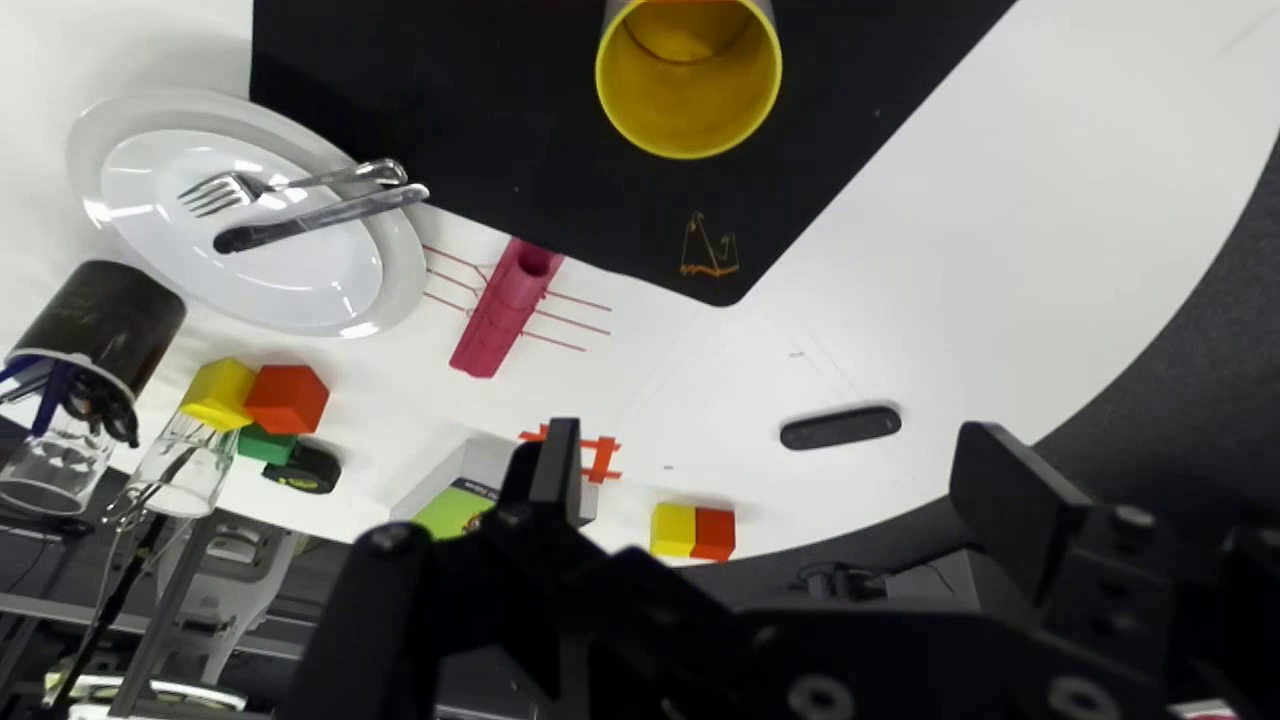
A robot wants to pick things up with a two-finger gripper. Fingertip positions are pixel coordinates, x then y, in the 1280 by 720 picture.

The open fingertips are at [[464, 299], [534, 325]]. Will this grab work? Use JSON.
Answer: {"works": true}

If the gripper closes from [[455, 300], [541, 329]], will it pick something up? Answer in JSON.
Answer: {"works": true}

